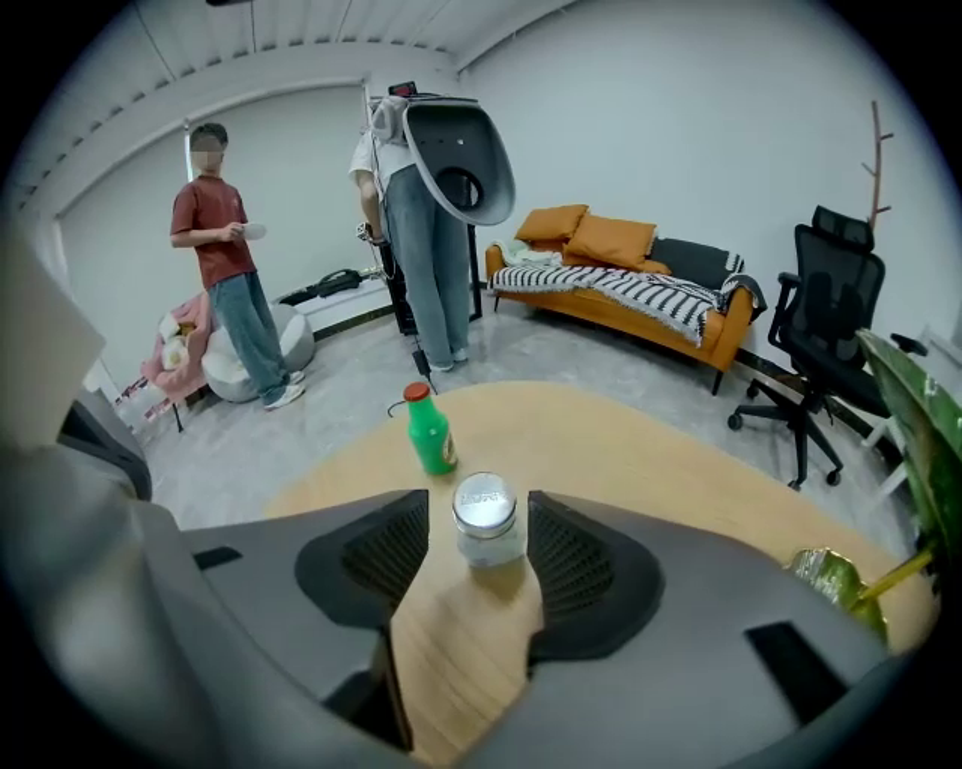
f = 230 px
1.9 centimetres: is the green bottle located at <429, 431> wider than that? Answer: yes
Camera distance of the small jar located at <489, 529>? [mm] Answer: ~97 millimetres
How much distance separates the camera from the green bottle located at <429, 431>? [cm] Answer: ~18.0 centimetres
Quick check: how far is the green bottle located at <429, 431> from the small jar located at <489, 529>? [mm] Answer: ~98 millimetres
